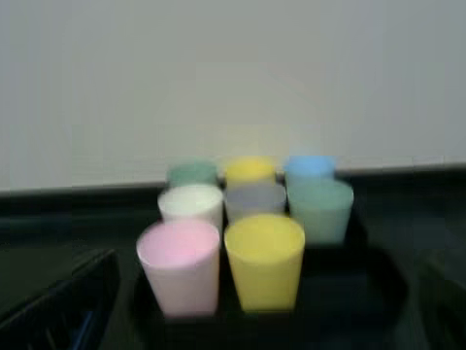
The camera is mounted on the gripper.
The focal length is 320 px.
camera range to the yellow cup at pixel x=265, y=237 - 32 cm
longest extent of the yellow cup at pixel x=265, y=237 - 9 cm
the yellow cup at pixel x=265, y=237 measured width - 6 cm
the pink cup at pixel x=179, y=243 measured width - 7 cm
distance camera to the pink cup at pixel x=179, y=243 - 33 cm
